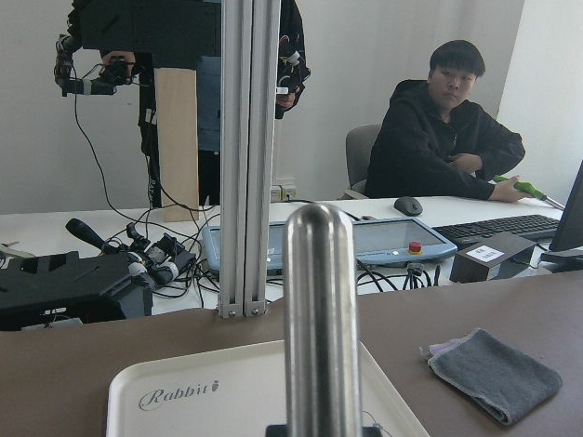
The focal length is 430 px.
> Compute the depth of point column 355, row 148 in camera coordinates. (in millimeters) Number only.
1943
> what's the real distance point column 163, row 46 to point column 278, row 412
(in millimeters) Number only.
868
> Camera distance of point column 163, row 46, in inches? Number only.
39.8
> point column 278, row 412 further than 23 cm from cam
yes
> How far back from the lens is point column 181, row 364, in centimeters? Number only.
51.4
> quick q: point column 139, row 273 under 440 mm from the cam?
no
